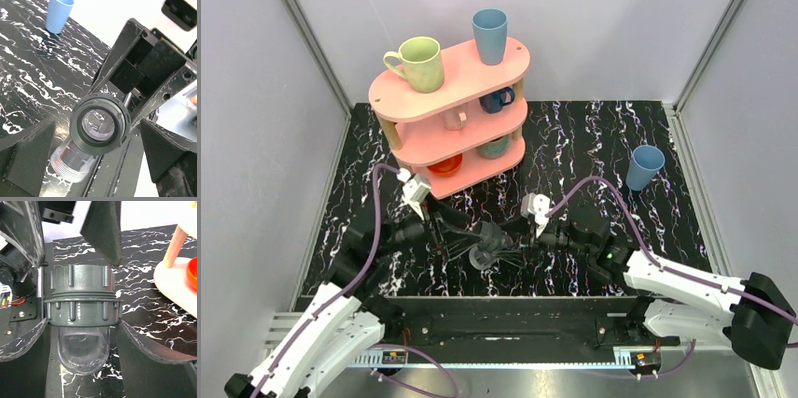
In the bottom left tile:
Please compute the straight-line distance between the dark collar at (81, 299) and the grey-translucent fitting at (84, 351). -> 1.5 inches
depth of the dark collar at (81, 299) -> 4.4 inches
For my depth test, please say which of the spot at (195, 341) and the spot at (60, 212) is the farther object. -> The spot at (195, 341)
